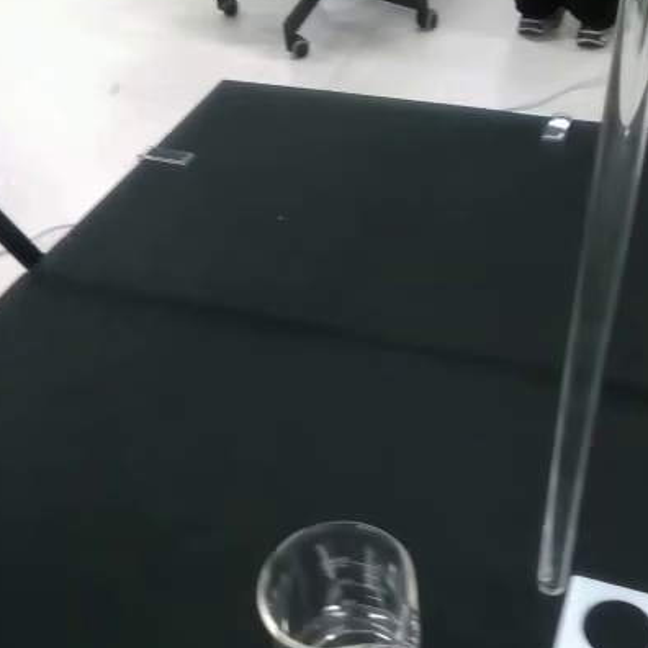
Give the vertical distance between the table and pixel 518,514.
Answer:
0.0cm
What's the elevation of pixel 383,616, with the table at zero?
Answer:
4.0cm
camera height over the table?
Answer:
45.3cm
